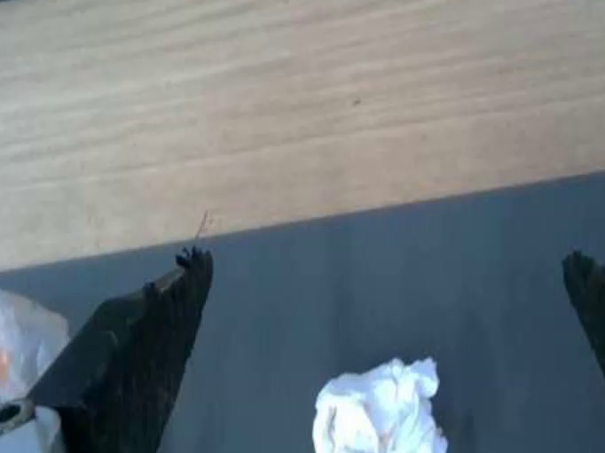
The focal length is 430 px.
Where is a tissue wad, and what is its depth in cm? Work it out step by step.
Pixel: (377, 444)
Edges: (314, 448), (447, 444)
Span in the image = √((447 − 314)² + (448 − 444)²) = 133 px
Actual span ≈ 4.8 cm
Depth = focal length × actual span / span in the image = 430 × 4.8 / 133 = 15.5 cm
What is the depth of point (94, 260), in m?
0.209
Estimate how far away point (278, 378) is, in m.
0.181
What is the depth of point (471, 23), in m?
0.248
